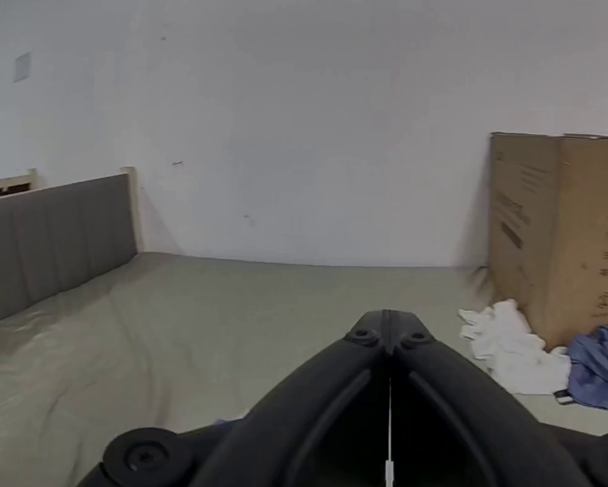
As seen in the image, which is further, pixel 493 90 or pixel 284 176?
pixel 284 176

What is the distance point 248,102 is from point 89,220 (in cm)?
80.0

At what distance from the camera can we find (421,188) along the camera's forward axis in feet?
3.91

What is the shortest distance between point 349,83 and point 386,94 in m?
0.14

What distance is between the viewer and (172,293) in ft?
3.81

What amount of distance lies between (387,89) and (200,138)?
2.541 ft

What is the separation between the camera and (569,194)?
0.52 metres

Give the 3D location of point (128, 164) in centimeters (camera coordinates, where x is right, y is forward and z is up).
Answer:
(-84.4, 153.2, 32.6)

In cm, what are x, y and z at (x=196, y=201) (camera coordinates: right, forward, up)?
(-46.3, 147.1, 16.1)

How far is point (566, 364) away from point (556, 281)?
17.5 centimetres

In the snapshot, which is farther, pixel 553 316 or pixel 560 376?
pixel 553 316

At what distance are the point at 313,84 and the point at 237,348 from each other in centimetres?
91.3

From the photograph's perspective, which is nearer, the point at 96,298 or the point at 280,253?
the point at 96,298

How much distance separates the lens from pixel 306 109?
1221mm

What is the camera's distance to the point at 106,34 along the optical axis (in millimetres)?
1392

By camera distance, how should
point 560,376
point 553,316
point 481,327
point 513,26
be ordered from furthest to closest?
point 513,26 → point 481,327 → point 553,316 → point 560,376

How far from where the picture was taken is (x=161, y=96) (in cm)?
138.3

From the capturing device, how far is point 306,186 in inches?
51.59

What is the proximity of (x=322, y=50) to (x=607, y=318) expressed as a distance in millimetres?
1215

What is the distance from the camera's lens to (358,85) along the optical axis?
1140 millimetres

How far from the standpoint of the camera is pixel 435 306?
3.139 ft

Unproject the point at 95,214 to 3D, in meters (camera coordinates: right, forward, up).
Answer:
(-0.862, 1.313, 0.076)

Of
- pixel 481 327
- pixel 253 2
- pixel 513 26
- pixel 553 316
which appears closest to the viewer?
pixel 553 316
